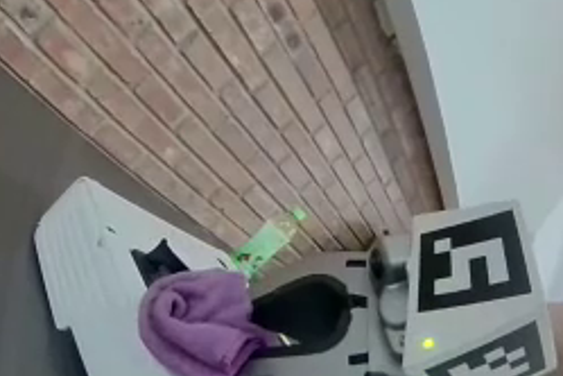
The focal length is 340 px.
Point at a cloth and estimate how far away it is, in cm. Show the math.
Pixel: (195, 318)
Endpoints: (153, 360), (249, 292)
Size in pixels = √((249 − 153)² + (360 − 292)²) = 118 px
Real size ≈ 7.1 cm
Distance = focal length × real size / size in pixels = 340 × 7.1 / 118 = 20.5 cm
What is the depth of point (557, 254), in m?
3.44
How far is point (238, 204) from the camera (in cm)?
84.9
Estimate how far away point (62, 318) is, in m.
0.22
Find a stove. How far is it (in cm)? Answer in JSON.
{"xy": [91, 282], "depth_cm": 22.2}
